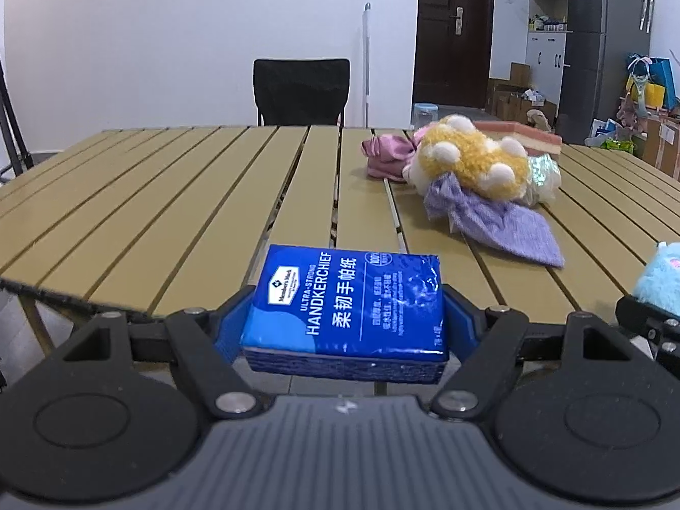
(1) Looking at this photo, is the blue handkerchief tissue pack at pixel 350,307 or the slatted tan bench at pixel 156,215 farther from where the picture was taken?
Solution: the slatted tan bench
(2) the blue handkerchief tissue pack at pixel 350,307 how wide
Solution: 6.9cm
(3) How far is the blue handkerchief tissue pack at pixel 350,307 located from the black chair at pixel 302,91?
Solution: 132.4cm
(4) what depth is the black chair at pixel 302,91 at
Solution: 136.8cm
